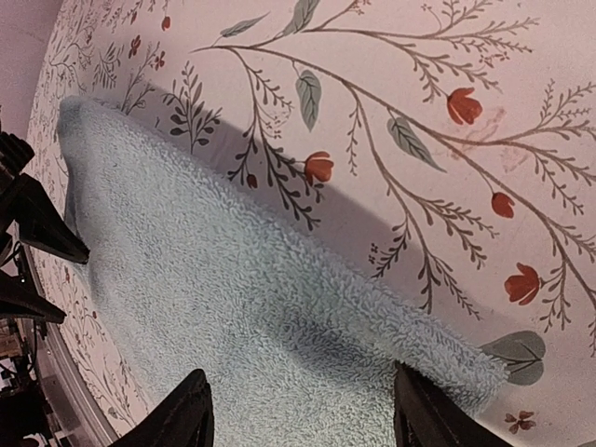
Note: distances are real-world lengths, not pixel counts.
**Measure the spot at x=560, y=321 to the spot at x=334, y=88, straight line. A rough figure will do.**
Between the spot at x=560, y=321 and the spot at x=334, y=88, the distance is 106 mm.

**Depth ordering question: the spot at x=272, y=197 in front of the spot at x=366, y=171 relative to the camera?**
No

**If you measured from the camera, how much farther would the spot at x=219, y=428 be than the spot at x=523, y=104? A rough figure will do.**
The front-to-back separation from the spot at x=523, y=104 back to the spot at x=219, y=428 is 59 mm.

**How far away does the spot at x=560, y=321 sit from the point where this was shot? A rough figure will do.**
The z-distance from the camera to the spot at x=560, y=321 is 69 mm.

